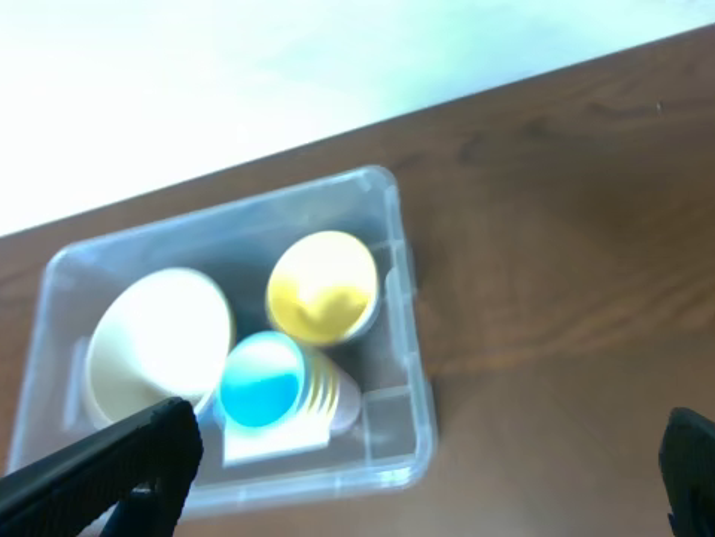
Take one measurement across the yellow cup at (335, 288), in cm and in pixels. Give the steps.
Real size ≈ 11.7 cm
Edge pixels: (267, 288), (377, 288)
Size in the image = 377 − 267 = 110 px
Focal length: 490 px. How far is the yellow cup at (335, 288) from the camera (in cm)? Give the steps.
Depth = focal length × real size / size in the image = 490 × 11.7 / 110 = 52.1 cm
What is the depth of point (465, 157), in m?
0.598
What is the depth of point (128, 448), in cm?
7.8
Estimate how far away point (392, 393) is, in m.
0.510
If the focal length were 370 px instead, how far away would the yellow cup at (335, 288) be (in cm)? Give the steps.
Depth = focal length × real size / size in the image = 370 × 11.7 / 110 = 39.4 cm
